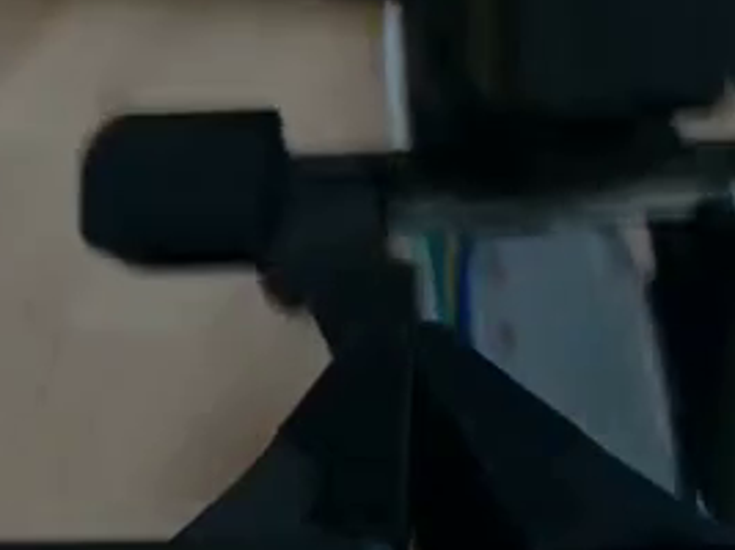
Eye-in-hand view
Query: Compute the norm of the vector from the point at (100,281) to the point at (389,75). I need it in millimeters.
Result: 136 millimeters
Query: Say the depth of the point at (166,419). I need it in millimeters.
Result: 249 millimeters
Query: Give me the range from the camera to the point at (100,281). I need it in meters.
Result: 0.282 meters
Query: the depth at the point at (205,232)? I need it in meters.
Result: 0.156 meters
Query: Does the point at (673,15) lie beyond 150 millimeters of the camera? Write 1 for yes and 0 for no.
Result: 0
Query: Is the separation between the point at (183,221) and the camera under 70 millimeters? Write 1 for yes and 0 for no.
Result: 0
